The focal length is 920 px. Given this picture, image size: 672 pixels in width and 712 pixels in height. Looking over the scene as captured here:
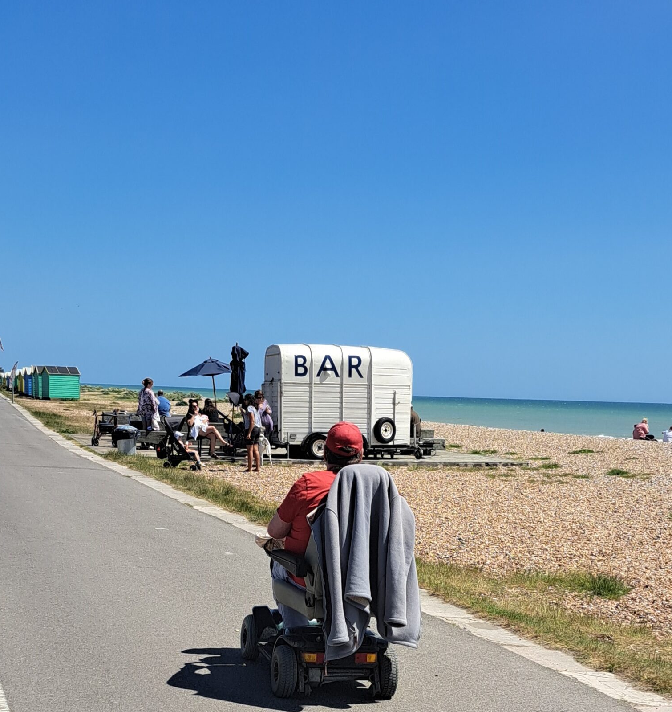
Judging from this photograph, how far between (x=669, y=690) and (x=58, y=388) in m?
66.4

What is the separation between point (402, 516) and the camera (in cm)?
492

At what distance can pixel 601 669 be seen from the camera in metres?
5.96

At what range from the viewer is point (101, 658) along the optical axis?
5.68m

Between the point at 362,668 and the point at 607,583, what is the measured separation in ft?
15.7

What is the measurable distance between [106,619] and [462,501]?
32.4 ft

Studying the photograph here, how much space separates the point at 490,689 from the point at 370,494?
1.49 metres

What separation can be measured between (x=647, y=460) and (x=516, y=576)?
64.0 ft

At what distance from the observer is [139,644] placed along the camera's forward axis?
6039 millimetres

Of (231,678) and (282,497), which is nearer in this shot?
(231,678)

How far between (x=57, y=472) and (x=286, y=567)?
13.6 metres

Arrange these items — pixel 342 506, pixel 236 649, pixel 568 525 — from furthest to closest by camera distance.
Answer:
pixel 568 525, pixel 236 649, pixel 342 506

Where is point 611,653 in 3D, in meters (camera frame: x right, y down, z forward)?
(1.88, 2.03, 6.33)

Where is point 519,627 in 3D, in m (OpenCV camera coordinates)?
(1.40, 2.06, 7.03)

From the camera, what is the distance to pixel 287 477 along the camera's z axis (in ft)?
61.9

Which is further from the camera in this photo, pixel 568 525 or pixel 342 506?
pixel 568 525

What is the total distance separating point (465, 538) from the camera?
11.8 m

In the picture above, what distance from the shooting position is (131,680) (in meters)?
5.29

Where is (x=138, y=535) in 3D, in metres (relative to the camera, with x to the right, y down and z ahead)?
(-2.27, 2.06, 10.57)

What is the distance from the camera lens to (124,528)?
11035 millimetres

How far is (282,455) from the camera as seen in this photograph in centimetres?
2429

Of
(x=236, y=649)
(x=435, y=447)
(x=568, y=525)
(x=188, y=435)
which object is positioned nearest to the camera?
(x=236, y=649)
